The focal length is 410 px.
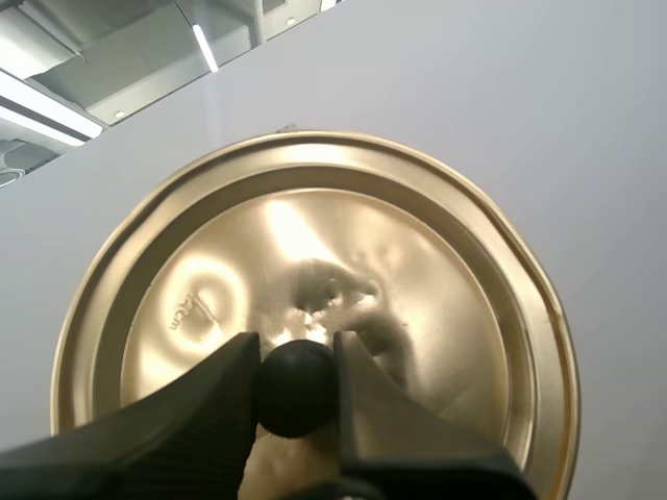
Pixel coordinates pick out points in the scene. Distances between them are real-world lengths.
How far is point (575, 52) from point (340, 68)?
0.216 meters

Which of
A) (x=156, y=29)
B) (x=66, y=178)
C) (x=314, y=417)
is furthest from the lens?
(x=156, y=29)

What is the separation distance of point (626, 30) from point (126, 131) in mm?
456

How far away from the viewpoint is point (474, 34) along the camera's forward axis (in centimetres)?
36.0

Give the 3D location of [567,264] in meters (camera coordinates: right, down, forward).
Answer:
(0.204, 0.015, 0.361)

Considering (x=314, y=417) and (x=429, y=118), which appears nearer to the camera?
(x=314, y=417)

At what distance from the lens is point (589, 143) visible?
1.190 feet

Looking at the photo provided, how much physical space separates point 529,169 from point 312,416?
1.052 ft

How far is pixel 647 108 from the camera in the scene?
36.8 centimetres

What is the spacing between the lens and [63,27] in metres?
0.729

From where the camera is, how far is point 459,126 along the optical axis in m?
0.355

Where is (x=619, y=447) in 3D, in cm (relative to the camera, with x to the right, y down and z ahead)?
(23.7, 17.1, 34.2)

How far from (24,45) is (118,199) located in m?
0.673

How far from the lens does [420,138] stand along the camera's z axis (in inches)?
13.84

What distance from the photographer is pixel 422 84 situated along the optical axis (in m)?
0.355

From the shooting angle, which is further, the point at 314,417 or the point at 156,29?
the point at 156,29

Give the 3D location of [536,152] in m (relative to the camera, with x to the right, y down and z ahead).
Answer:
(0.175, -0.085, 0.359)

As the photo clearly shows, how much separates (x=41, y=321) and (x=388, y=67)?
1.174ft

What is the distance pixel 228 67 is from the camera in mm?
347

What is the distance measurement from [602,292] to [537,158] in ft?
0.435

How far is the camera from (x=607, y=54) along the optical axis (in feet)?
1.200

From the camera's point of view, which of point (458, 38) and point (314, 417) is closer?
point (314, 417)

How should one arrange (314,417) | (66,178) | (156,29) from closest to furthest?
(314,417), (66,178), (156,29)
